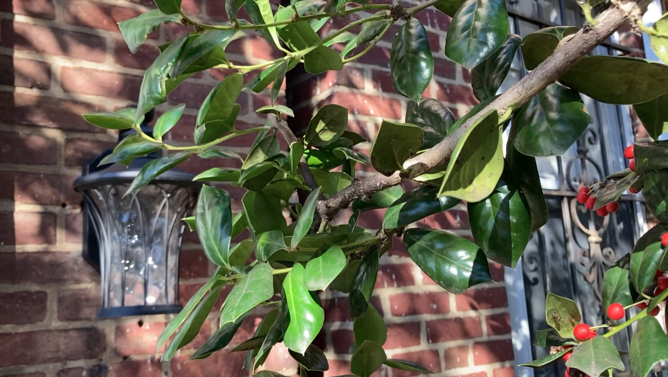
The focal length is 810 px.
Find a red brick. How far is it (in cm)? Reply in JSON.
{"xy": [100, 83], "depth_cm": 174.7}
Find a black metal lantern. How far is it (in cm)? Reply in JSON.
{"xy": [134, 234], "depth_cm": 151.5}
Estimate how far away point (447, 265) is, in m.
1.009
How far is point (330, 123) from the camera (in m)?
1.228
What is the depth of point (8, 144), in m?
1.640
